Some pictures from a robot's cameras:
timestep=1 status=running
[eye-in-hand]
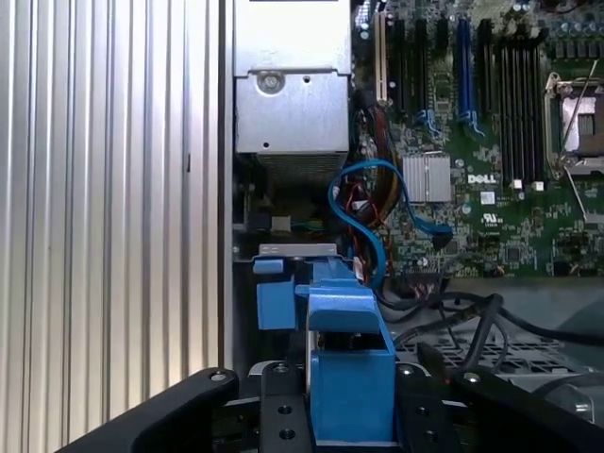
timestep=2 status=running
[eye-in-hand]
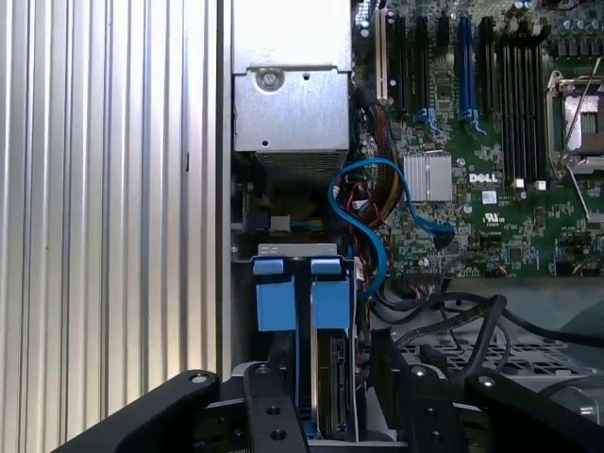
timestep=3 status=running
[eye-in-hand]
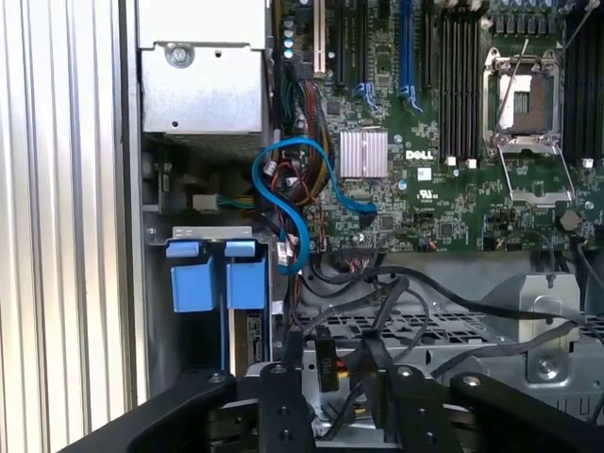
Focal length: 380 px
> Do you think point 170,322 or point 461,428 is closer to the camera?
Point 461,428
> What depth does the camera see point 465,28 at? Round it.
34 centimetres
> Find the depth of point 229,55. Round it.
20 centimetres
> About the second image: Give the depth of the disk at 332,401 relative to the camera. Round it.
21 centimetres
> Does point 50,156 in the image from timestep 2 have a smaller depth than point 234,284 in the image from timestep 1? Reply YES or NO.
NO
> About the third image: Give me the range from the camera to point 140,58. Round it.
19 centimetres
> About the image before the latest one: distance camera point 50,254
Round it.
36 centimetres
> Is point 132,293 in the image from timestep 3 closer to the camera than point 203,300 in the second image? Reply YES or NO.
YES
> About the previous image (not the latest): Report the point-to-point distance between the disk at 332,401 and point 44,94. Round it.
39 centimetres
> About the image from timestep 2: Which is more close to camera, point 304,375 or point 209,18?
Point 304,375
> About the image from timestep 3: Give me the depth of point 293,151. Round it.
32 centimetres
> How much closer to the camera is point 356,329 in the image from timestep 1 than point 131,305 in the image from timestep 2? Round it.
25 centimetres
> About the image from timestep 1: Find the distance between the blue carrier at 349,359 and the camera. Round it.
10 centimetres
